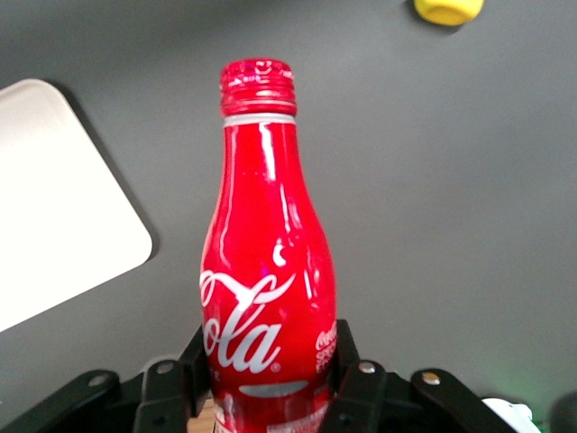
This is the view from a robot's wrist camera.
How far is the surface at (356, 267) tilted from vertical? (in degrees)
90

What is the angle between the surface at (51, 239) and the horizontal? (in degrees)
0

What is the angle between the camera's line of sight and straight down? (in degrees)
15

